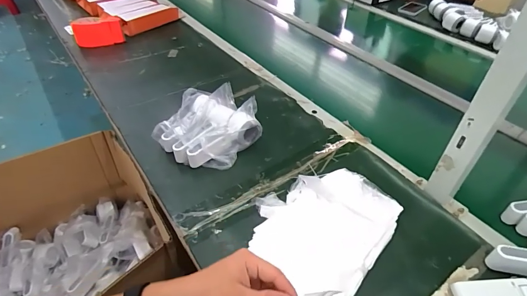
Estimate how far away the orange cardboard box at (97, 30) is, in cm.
102.2
